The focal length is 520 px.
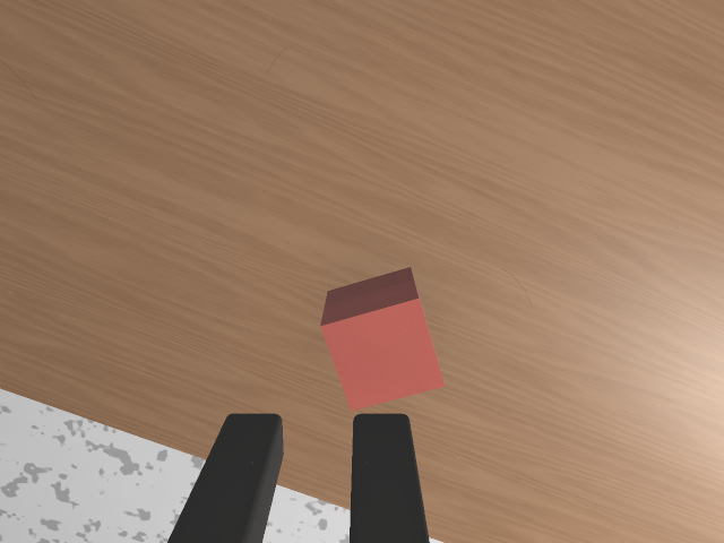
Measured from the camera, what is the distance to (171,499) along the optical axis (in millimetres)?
291

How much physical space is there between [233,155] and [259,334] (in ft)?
0.285

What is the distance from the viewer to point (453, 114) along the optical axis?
22.3 centimetres

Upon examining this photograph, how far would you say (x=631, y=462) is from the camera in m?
0.277

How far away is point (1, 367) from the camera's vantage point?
26.3 centimetres

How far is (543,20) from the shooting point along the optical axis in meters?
0.211

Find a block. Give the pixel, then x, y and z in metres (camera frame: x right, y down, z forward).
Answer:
(380, 339), at (0.008, 0.028, 0.211)

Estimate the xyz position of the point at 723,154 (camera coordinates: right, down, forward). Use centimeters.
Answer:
(15.8, -5.1, 22.7)

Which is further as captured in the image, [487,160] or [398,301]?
[487,160]

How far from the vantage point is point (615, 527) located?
29.1cm

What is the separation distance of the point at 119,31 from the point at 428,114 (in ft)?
0.436

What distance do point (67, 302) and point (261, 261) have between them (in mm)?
98

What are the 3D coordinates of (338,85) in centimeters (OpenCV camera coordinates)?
(-1.0, -7.9, 22.0)

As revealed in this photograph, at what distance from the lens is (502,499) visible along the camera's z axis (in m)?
0.285

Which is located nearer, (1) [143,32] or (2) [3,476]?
(1) [143,32]

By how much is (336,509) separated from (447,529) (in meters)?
0.064

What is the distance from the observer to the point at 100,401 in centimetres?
26.9

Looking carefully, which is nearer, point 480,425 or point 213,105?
point 213,105
